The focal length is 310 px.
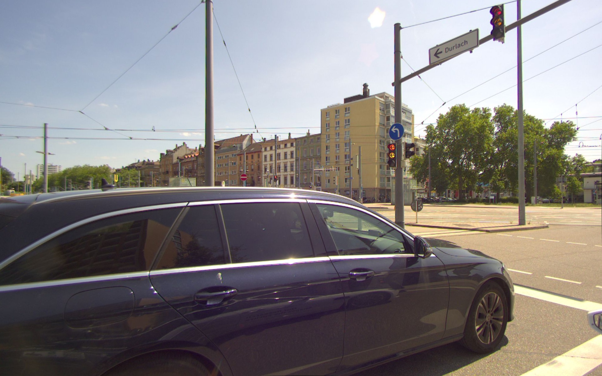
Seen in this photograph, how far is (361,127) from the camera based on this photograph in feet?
231

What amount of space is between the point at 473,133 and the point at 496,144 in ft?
44.8

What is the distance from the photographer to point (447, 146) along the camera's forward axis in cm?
6818

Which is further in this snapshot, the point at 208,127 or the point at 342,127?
the point at 342,127

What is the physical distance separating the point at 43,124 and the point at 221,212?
32.5 m

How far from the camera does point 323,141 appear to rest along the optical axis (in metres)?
77.9

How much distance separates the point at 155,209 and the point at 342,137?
242 ft

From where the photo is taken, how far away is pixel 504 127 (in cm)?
6050

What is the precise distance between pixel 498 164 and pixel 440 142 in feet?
43.2

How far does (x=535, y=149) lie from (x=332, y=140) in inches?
1631

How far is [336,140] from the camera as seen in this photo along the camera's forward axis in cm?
7509

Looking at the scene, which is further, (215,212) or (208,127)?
(208,127)

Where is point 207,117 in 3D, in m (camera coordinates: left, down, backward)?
(2.82, -2.08, -9.13)

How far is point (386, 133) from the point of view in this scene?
36.6 ft

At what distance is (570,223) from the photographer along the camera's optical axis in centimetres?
1484

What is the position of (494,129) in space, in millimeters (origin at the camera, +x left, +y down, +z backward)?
(-41425, -12611, -66982)

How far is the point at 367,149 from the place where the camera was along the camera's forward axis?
2723 inches

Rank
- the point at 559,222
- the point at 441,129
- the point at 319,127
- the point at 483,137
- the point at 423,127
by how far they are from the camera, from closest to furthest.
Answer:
the point at 559,222 → the point at 483,137 → the point at 441,129 → the point at 423,127 → the point at 319,127

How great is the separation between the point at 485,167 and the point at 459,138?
937 cm

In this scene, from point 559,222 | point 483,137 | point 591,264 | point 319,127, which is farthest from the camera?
point 319,127

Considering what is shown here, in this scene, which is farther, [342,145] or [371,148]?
[342,145]

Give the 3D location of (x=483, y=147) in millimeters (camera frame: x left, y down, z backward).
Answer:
(-33948, -7800, -58139)

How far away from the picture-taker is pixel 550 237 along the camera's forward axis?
34.3 ft
